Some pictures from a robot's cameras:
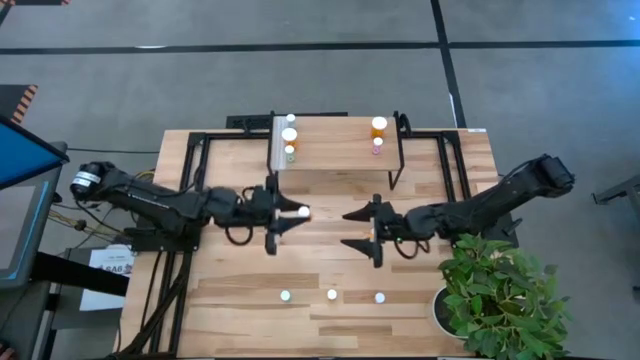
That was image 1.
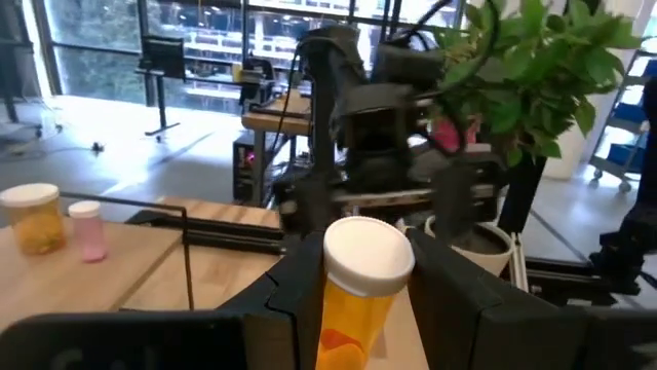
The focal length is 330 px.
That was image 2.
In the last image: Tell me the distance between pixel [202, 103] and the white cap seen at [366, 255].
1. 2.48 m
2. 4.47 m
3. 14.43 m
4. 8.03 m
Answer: 2
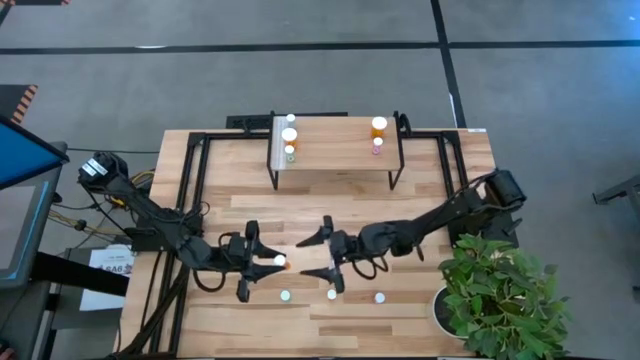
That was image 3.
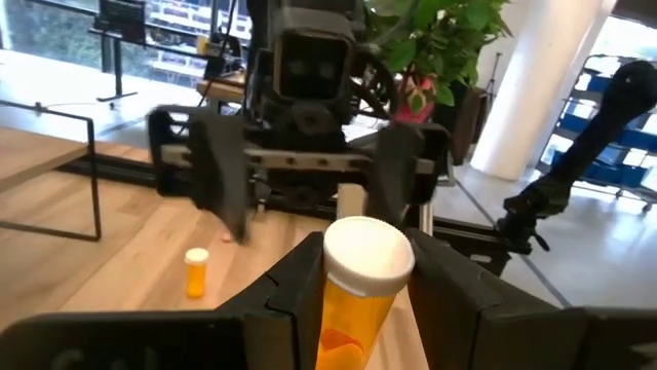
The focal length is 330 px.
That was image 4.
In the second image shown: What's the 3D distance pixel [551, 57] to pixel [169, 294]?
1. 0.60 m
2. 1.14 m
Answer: 1
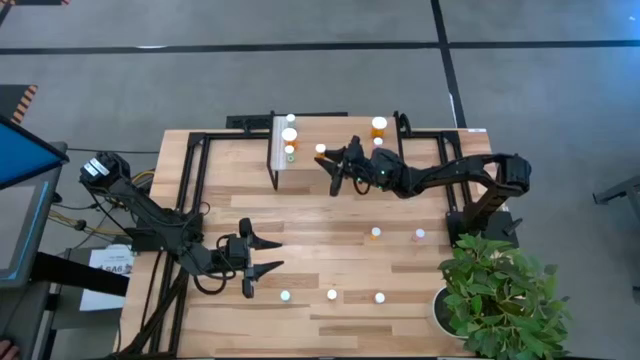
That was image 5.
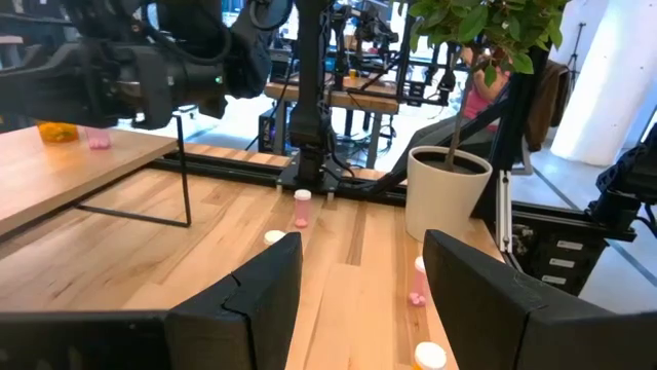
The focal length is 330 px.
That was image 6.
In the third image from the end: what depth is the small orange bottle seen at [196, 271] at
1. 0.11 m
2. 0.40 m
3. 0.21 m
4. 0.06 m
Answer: 2
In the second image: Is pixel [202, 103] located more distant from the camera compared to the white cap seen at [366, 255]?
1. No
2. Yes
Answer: 2
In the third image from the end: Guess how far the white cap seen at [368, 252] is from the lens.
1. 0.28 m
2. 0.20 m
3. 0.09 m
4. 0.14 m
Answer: 3
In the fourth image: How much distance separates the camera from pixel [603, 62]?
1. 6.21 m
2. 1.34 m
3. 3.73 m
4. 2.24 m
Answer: 3
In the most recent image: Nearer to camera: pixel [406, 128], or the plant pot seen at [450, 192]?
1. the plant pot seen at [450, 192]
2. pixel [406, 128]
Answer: 1
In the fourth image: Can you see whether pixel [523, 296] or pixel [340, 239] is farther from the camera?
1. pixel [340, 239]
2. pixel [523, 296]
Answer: 1
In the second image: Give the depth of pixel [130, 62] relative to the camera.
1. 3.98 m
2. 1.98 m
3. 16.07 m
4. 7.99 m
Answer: 1
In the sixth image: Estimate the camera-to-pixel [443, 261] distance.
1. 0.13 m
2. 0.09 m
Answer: 2
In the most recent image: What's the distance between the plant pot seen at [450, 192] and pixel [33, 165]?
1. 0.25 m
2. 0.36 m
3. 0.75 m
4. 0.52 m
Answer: 4
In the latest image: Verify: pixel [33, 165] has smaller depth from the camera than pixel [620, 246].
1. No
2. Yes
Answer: 2
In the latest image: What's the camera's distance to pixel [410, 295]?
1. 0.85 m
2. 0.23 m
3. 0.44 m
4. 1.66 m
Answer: 3
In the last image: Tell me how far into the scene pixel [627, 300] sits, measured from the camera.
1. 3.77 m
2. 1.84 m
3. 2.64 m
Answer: 2
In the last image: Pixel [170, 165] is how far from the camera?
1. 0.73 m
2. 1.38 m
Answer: 1
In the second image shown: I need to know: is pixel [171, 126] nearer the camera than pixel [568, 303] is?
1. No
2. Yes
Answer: 1
